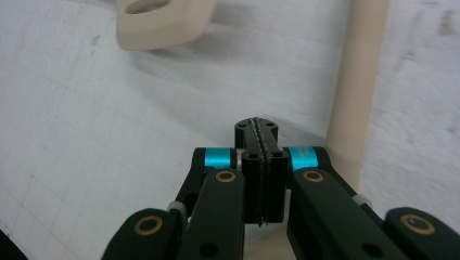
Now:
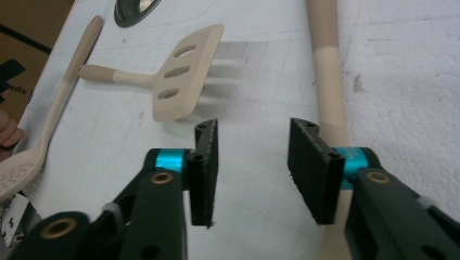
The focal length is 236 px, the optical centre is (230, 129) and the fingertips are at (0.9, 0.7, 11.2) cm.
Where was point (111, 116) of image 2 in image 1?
[45, 37]
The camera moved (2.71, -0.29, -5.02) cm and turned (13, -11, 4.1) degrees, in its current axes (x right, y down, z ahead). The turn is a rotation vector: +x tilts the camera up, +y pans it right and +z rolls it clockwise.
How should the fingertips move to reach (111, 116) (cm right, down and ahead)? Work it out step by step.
In image 1: (45, 37)
Lens distortion: small
Without the rotation = (45, 37) rotated by (-13, 11, -4.1) degrees = (113, 111)
Parallax in y = 111 − 116 = -5 px, too small to triangulate
Depth ≈ 28.0 cm
Right of the camera = (x − centre x) × depth / focal length = (111 − 230) × 28.0 / 236 = -14.1 cm
Down from the camera = (y − centre y) × depth / focal length = (116 − 129) × 28.0 / 236 = -1.5 cm
Offset = (right, down, depth) − fingertips = (-14.1, -1.5, 28.0) − (0.9, 0.7, 11.2) = (-15.0, -2.2, 16.8) cm
Is that point where the fingertips would close? no
